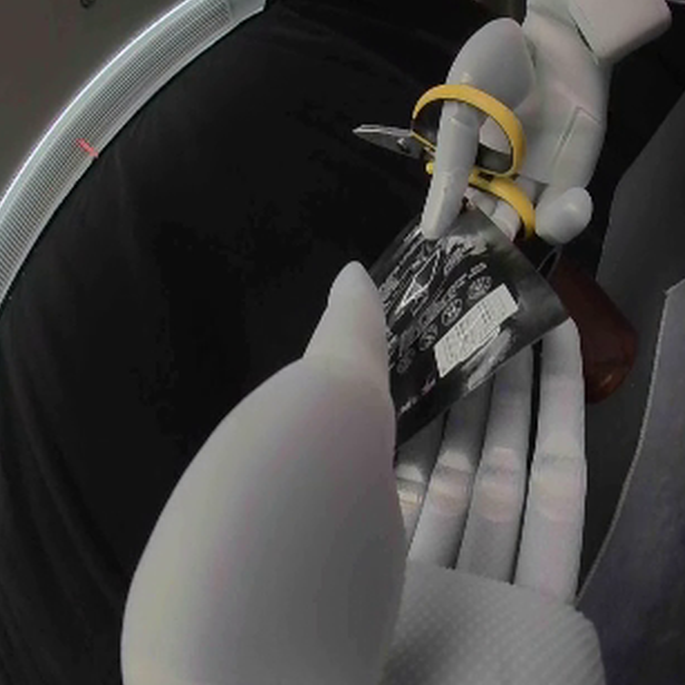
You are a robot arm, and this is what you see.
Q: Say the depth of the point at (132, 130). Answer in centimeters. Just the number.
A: 99.6
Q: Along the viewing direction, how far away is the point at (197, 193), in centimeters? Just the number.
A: 86.0
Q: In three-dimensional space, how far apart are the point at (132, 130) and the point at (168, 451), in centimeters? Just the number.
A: 110.1
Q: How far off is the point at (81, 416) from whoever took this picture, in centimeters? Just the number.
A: 68.2
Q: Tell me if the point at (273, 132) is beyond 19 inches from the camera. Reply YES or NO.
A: YES.
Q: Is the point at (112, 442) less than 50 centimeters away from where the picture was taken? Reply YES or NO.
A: NO.
